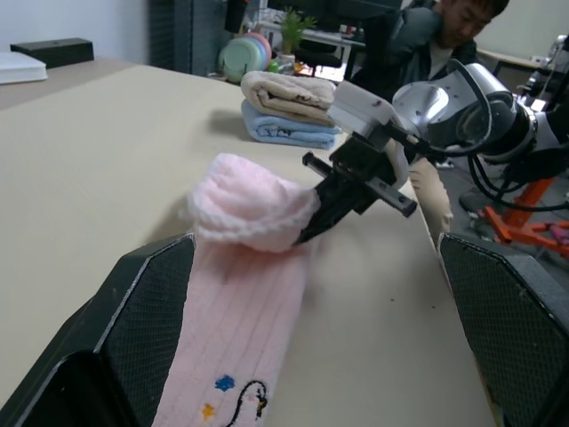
Operator: Which object lies further away from the lens, point (318, 265) or point (219, 391)?
Robot: Point (318, 265) sits farther back.
Operator: dist point (516, 339) to point (265, 56)? No need to be exact.
Robot: About 1.57 m apart.
Operator: For point (516, 339) and point (28, 65), whose distance to the camera is larger?
Robot: That's point (28, 65).
Operator: Does the camera see point (313, 325) from a shorter distance than point (265, 56)?
Robot: Yes
Operator: What is the depth value of point (512, 133)? No need to be exact.
Robot: Depth: 0.33 m.
